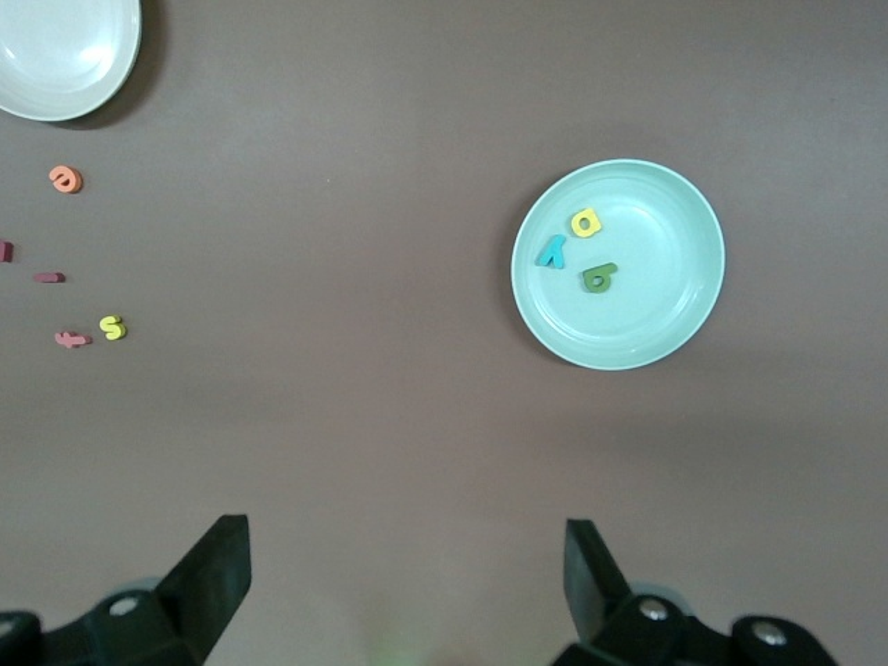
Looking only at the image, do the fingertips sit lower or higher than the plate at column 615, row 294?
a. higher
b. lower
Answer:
b.
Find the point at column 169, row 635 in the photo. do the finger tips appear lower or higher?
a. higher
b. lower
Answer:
a.
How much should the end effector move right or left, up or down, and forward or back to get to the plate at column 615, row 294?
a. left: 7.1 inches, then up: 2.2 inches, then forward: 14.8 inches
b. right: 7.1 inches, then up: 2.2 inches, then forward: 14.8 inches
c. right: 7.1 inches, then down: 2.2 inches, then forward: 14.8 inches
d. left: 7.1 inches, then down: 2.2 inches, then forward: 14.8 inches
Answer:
b.
